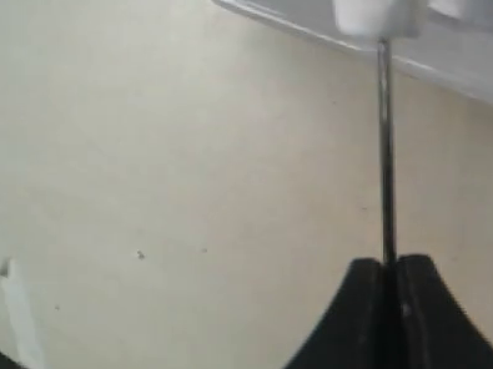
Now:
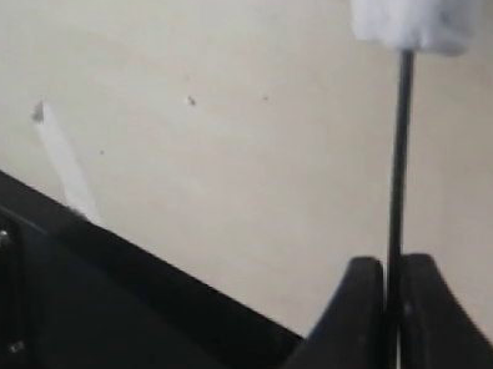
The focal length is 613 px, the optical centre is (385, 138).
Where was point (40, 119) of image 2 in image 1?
[6, 274]
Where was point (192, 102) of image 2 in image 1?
[141, 256]
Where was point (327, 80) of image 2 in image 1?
[257, 233]
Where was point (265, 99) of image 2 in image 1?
[204, 251]
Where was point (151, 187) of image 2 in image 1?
[97, 341]
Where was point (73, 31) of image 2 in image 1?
[43, 192]
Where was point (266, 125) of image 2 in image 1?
[204, 276]
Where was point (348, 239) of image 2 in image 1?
out of view
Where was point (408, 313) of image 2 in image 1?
on the gripper
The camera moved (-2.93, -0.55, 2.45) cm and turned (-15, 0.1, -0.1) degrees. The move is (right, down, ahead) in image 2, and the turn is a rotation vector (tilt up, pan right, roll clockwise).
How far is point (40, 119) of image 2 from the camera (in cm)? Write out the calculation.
In image 1: (6, 274)
Lens distortion: too large to triangulate
Depth by eye ≈ 30.8 cm
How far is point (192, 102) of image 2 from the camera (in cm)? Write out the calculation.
In image 1: (141, 256)
Lens distortion: small
With the camera's turn undone = (141, 256) rotated by (15, -0.1, 0.1) degrees = (143, 94)
Disparity in x = 143 - 192 = -49 px
Pixels from centre = 143 - 385 = -242 px
Depth = (focal length × move right - pixels from centre × move ahead) / disparity = (613 × (-2.93) - (-242) × 2.45) / (-49) = (-1796.09 - (-592.9)) / (-49) = -1203.19 / (-49) = 24.6 cm
